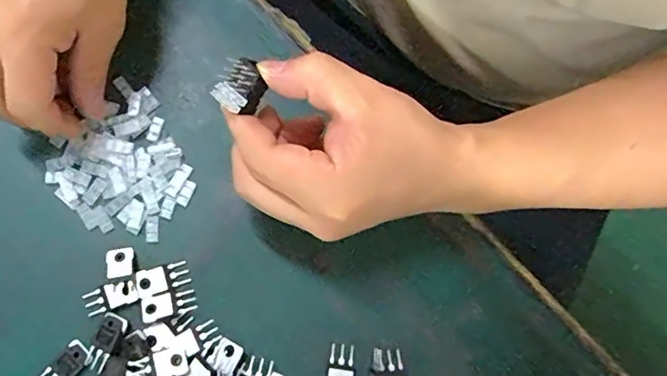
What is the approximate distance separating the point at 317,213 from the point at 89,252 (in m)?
0.148

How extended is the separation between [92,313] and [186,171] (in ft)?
0.325

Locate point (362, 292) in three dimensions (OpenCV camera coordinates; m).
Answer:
(0.016, 0.062, 0.314)

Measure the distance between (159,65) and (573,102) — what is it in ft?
0.821

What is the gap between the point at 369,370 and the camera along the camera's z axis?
0.297 metres

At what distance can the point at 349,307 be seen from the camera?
31.0cm

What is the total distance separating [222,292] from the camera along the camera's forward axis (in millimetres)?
296

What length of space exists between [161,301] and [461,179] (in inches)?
6.98

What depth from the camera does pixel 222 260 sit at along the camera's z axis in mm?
302

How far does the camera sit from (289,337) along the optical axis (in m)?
0.296

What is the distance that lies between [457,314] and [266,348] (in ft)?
0.375

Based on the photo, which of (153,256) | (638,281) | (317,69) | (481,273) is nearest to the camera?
(317,69)

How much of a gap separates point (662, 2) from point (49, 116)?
1.035ft

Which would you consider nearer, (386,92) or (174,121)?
(386,92)

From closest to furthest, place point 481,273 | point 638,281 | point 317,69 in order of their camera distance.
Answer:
1. point 317,69
2. point 481,273
3. point 638,281

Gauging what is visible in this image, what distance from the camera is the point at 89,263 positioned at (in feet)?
0.947

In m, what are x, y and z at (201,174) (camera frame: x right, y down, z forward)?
(-0.081, -0.008, 0.310)

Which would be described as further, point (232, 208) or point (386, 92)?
point (232, 208)

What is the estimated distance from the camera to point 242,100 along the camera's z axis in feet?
0.836

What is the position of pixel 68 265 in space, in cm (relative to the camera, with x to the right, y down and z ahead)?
(-15.8, 4.6, 29.1)

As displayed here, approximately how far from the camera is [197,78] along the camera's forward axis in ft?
1.059

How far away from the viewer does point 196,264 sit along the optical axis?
0.977ft

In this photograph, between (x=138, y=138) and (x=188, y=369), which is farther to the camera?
(x=138, y=138)
